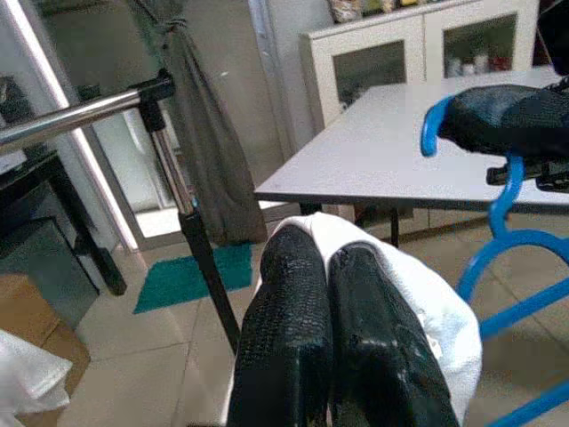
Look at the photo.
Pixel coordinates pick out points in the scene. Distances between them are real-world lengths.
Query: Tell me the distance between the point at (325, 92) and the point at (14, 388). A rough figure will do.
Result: Approximately 1.10 meters.
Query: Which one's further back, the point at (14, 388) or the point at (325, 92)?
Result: The point at (325, 92).
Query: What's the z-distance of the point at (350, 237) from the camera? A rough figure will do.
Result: Approximately 0.08 meters.
